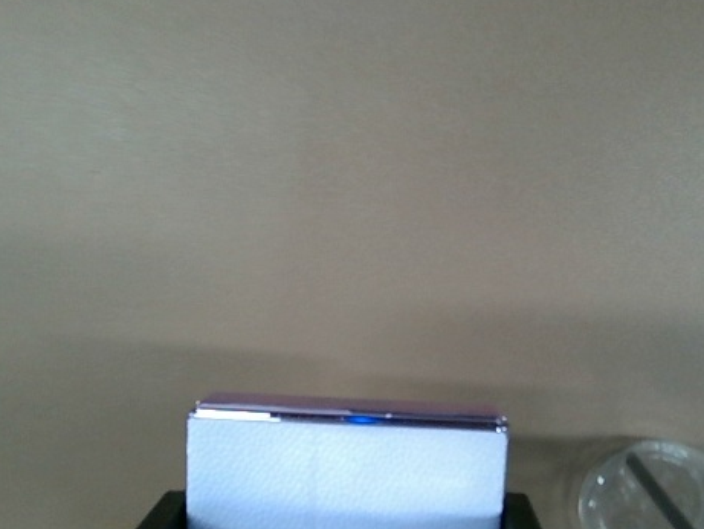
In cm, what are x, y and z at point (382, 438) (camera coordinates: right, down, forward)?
(0.7, 4.0, 13.5)

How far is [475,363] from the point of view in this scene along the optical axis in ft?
0.795

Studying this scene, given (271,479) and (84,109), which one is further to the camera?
(84,109)

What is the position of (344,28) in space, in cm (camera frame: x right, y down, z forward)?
(-0.3, -9.2, 23.7)

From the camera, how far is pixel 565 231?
0.236 m

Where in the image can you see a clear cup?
(646, 506)

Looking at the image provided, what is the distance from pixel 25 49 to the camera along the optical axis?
0.813ft

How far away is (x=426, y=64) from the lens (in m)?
0.235

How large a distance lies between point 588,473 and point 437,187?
5.42 inches

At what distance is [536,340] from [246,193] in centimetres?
13.3

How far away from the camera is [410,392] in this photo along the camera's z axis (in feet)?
0.806

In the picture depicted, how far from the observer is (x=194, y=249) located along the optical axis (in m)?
0.248

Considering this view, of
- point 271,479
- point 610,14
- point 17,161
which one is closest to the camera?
point 271,479

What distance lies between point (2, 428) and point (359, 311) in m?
0.164

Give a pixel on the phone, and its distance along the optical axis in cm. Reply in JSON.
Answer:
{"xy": [345, 519], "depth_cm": 13.6}

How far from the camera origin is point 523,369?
24.1 centimetres

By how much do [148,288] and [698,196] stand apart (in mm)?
228

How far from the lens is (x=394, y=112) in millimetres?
238

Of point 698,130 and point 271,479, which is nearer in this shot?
point 271,479
